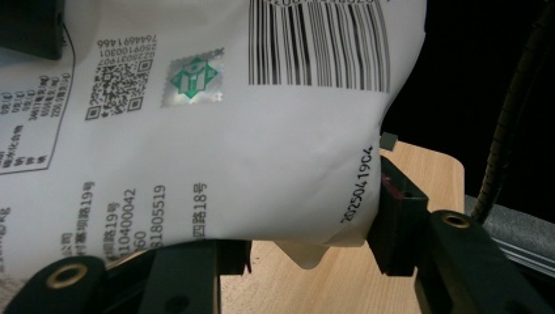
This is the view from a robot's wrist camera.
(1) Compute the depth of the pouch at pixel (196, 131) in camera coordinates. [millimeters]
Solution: About 69 mm
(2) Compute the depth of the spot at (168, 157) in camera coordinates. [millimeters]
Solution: About 68 mm
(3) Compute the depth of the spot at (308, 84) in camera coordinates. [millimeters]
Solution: About 68 mm
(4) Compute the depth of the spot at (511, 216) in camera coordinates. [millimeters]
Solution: About 1145 mm
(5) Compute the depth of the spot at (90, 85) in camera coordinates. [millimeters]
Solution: About 77 mm
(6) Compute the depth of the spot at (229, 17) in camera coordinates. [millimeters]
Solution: About 75 mm
